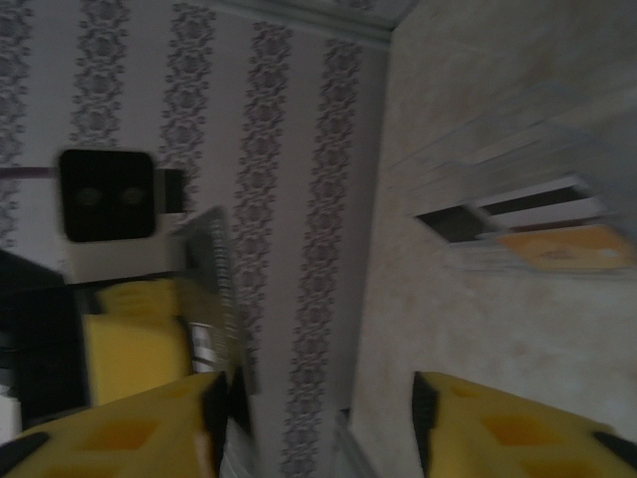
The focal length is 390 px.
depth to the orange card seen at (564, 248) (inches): 10.2
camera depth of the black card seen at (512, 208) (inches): 10.7
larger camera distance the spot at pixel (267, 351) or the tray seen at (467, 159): spot at pixel (267, 351)
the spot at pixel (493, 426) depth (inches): 2.8
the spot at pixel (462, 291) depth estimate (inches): 16.5
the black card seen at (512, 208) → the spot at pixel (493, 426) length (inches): 9.2
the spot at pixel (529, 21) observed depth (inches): 14.1
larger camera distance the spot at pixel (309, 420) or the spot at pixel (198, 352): spot at pixel (309, 420)
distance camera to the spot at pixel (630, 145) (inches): 10.1
